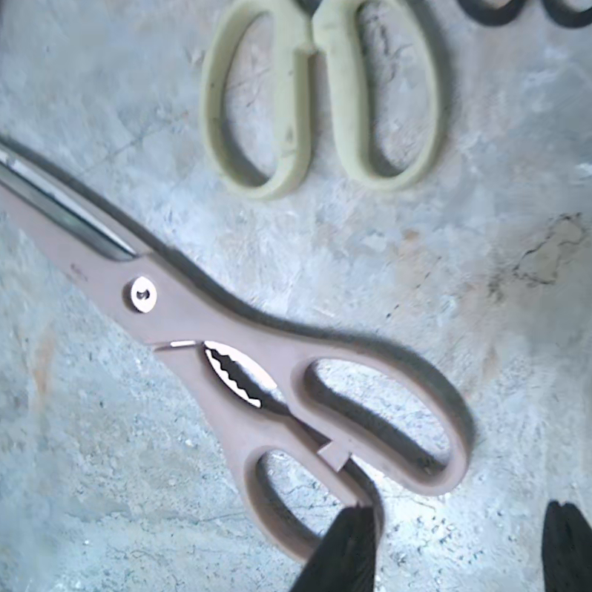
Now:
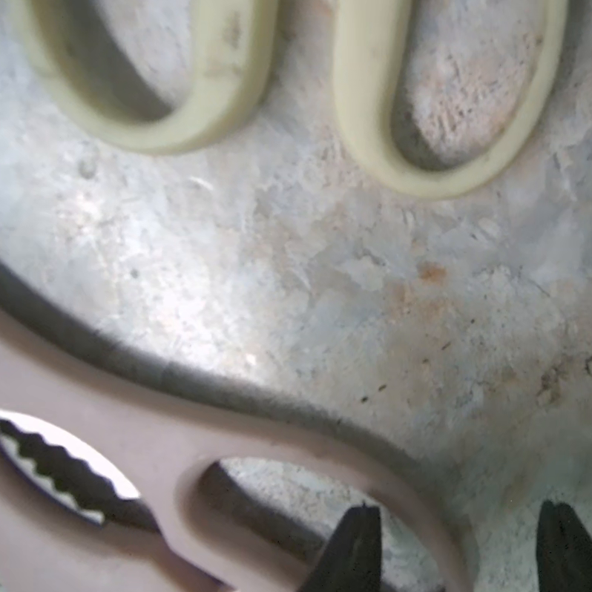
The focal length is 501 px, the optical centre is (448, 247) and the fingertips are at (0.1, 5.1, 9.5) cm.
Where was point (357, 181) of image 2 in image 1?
[362, 194]
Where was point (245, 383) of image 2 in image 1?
[324, 316]
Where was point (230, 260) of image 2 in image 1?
[308, 249]
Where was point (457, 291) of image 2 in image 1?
[427, 242]
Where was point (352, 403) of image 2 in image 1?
[382, 318]
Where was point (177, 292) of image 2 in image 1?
[286, 271]
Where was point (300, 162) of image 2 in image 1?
[333, 191]
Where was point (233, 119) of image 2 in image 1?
[296, 174]
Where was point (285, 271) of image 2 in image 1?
[335, 249]
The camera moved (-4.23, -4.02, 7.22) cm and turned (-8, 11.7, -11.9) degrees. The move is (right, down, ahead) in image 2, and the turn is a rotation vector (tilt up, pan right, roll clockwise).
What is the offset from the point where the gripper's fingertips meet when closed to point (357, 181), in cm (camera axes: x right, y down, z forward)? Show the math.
Same point in image 1: (362, 194)
Lens distortion: small
With the camera's turn undone = (362, 194) rotated by (8, -11.7, 11.9) degrees = (270, 87)
Shift in y = 87 - 181 = -94 px
Pixels from centre = 87 - 247 = -160 px
Depth = (focal length * move down - pixels from centre * move ahead) / shift = (501 * (-4.02) - (-160) * 7.22) / (-94) = (-2014.02 - (-1155.2)) / (-94) = -858.82 / (-94) = 9.1 cm
Right of the camera = (x - centre x) * depth / focal length = (357 - 448) * 9.1 / 501 = -1.7 cm
Down from the camera = (y - centre y) * depth / focal length = (181 - 247) * 9.1 / 501 = -1.2 cm
From the fingertips = (right, down, depth) - fingertips = (-1.7, -1.2, 9.1) - (0.1, 5.1, 9.5) = (-1.8, -6.3, -0.4) cm
Between the fingers? no
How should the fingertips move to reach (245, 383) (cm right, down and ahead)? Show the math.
Same point in image 1: (324, 316)
Lens distortion: small
With the camera's turn undone = (324, 316) rotated by (8, -11.7, 11.9) degrees = (204, 208)
Shift in y = 208 - 383 = -175 px
Pixels from centre = 208 - 247 = -39 px
Depth = (focal length * move down - pixels from centre * move ahead) / shift = (501 * (-4.02) - (-39) * 7.22) / (-175) = (-2014.02 - (-281.58)) / (-175) = -1732.44 / (-175) = 9.9 cm
Right of the camera ~ -4.0 cm
Down from the camera ~ 2.5 cm
From the fingertips = (right, down, depth) - fingertips = (-4.0, 2.5, 9.9) - (0.1, 5.1, 9.5) = (-4.1, -2.6, 0.4) cm
Between the fingers? no
